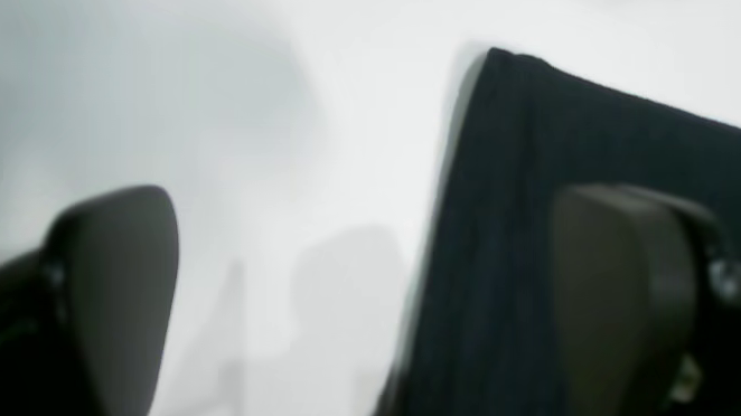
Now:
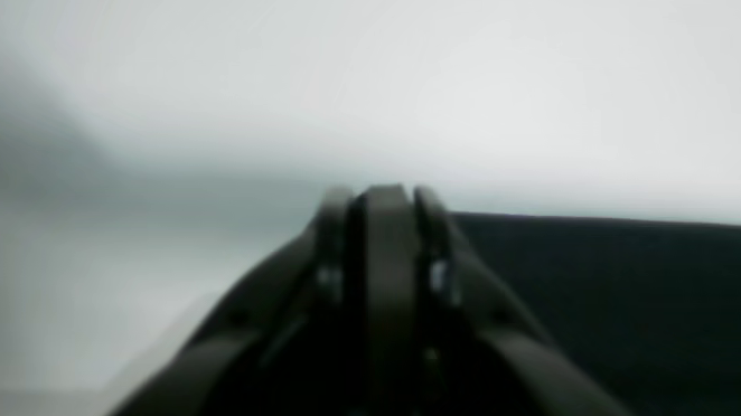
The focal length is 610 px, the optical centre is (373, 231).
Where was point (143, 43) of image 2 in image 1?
[247, 250]
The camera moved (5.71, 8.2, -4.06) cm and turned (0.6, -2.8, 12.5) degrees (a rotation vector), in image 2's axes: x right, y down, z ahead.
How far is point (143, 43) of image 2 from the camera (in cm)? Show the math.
Same point in image 1: (247, 250)
Lens distortion: small
Without the rotation = (247, 250) rotated by (-0.6, 2.8, -12.5) degrees = (285, 280)
Shift in y = 280 - 43 = 237 px
Pixels from centre = 280 - 231 = 49 px
Depth = (focal length · move down - pixels from centre · move ahead) / shift = (610 · 8.2 - 49 · (-4.06)) / 237 = (5002 - (-198.94)) / 237 = 5200.94 / 237 = 21.9 cm
